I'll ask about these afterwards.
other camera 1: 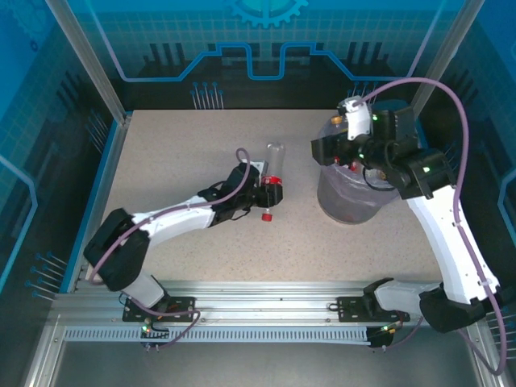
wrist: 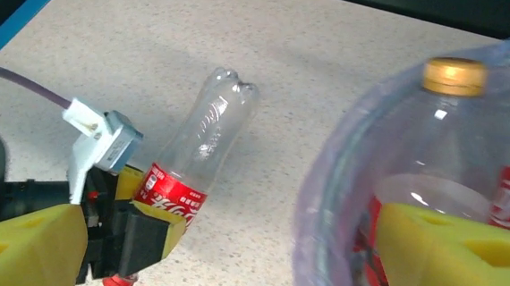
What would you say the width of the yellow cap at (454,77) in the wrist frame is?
~0.8 in
